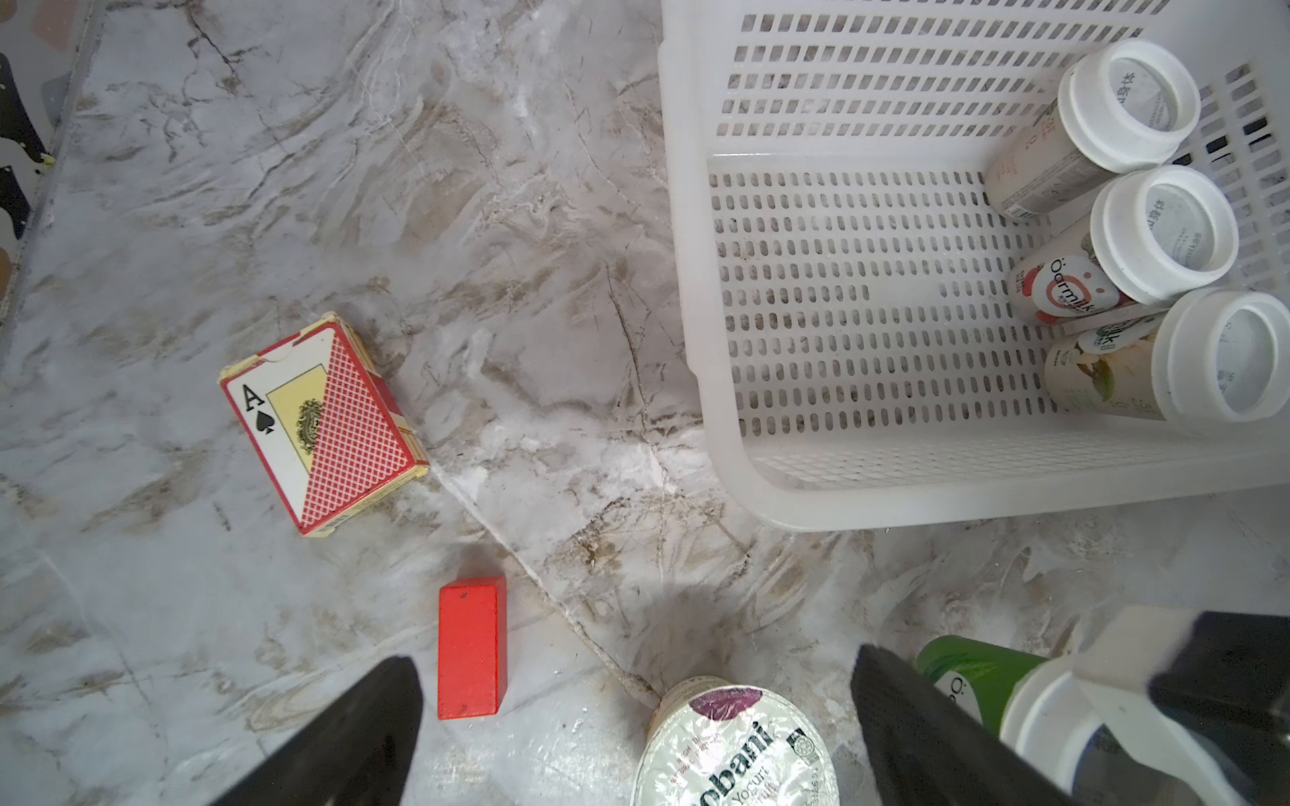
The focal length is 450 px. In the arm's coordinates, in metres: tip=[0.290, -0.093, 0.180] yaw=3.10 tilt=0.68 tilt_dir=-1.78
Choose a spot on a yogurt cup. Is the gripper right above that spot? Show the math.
Yogurt cup: at (732, 743)
Going straight down, the gripper lands at: (601, 573)
Error right in the picture ~ 0.057 m
Error up in the picture ~ -0.063 m
Picture right, in the arm's axes = (cos(yaw), sin(yaw)) = (cos(3.10), sin(3.10)) = (-0.999, 0.042)
Picture up, in the arm's axes = (-sin(yaw), cos(yaw)) = (-0.042, -0.999)
Move = error right * picture right + error up * picture up = 0.057 * (-0.999, 0.042) + (-0.063) * (-0.042, -0.999) = (-0.054, 0.065) m
New position = tip + move = (0.290, -0.093) + (-0.054, 0.065) = (0.236, -0.028) m
Length of the move = sqrt((-0.054)**2 + 0.065**2) = 0.085 m
Lined up (within 0.02 m)? 0.085 >= 0.02, so no
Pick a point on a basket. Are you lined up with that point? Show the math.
Basket: at (844, 113)
Going straight down, the gripper lands at: (601, 573)
Error right in the picture ~ 0.147 m
Error up in the picture ~ 0.262 m
Picture right, in the arm's axes = (cos(yaw), sin(yaw)) = (cos(3.10), sin(3.10)) = (-0.999, 0.042)
Picture up, in the arm's axes = (-sin(yaw), cos(yaw)) = (-0.042, -0.999)
Move = error right * picture right + error up * picture up = 0.147 * (-0.999, 0.042) + 0.262 * (-0.042, -0.999) = (-0.158, -0.256) m
New position = tip + move = (0.290, -0.093) + (-0.158, -0.256) = (0.132, -0.349) m
Length of the move = sqrt((-0.158)**2 + (-0.256)**2) = 0.301 m
Lined up (within 0.02 m)? 0.301 >= 0.02, so no
